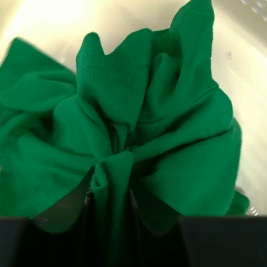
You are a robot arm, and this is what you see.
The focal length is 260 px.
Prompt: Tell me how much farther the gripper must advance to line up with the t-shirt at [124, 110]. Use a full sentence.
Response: The fingertips would come level with the t-shirt at [124, 110] after a forward move of 3.0 cm.

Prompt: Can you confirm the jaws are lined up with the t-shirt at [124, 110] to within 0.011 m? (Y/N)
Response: N.

